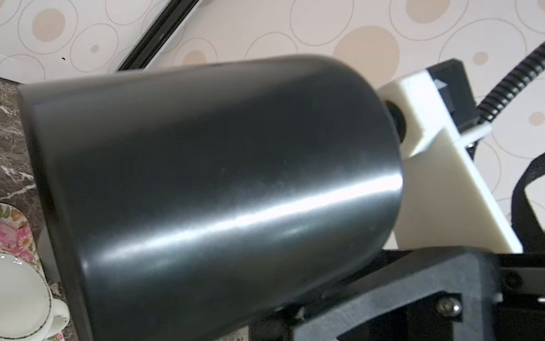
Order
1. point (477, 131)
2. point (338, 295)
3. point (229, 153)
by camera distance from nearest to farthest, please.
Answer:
point (229, 153), point (338, 295), point (477, 131)

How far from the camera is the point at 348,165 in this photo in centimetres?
10.9

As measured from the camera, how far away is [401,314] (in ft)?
0.517

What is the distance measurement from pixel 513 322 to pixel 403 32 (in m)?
0.590

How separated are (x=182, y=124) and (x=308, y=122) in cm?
3.6

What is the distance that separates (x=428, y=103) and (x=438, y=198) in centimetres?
4.0

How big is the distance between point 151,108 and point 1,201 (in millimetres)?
408

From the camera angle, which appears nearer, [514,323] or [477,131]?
[514,323]

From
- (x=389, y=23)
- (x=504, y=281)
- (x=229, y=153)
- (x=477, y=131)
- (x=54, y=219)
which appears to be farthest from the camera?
(x=389, y=23)

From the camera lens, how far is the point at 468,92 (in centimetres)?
19.1

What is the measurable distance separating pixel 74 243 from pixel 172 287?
0.080 ft

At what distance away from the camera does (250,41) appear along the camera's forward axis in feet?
2.384

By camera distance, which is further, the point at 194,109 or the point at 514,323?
the point at 514,323

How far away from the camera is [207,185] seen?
8.3cm

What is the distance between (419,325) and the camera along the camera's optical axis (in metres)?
0.151

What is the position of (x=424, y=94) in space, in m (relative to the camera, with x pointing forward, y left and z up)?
(0.174, -0.060, 0.028)

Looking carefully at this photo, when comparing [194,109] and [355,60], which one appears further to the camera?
[355,60]

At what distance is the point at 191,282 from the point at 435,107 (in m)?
0.134

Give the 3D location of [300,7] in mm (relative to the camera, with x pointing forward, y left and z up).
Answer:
(708, -38, 265)

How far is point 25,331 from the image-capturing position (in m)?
0.214

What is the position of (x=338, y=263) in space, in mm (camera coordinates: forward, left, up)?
(115, -19, -27)

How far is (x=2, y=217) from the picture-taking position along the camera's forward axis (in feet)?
1.135

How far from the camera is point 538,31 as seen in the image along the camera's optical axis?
63.2 centimetres
